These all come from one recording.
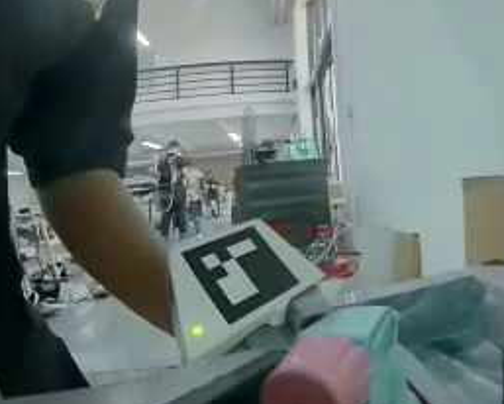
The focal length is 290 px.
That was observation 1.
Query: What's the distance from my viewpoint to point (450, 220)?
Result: 0.86 m
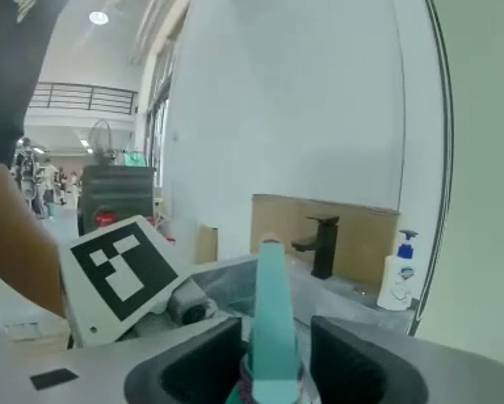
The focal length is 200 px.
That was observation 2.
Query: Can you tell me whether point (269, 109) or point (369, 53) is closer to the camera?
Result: point (369, 53)
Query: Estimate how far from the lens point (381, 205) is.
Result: 0.48 m
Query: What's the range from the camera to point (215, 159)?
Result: 1.24 m
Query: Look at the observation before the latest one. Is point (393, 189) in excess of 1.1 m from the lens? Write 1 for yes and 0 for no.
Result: 1
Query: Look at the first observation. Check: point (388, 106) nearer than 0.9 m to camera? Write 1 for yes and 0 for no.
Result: 0
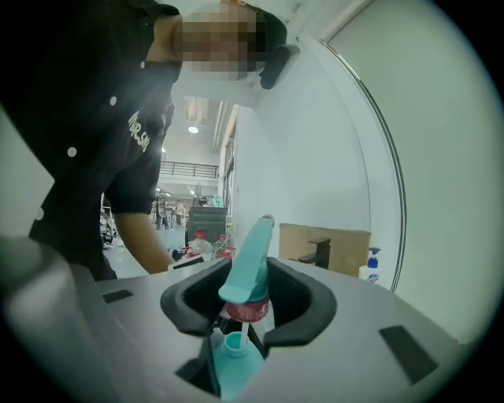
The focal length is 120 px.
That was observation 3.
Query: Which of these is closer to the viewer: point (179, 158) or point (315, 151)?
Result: point (315, 151)
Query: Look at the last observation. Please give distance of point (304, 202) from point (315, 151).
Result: 0.31 m
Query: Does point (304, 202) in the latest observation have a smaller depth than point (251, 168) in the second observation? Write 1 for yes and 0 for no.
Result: 1
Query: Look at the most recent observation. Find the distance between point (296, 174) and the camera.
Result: 0.74 m
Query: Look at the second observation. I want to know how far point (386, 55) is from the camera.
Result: 0.45 m
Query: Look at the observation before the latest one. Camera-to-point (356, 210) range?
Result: 0.51 m
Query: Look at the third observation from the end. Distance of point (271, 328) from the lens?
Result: 0.19 m
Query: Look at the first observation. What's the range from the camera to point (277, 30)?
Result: 4.56 m
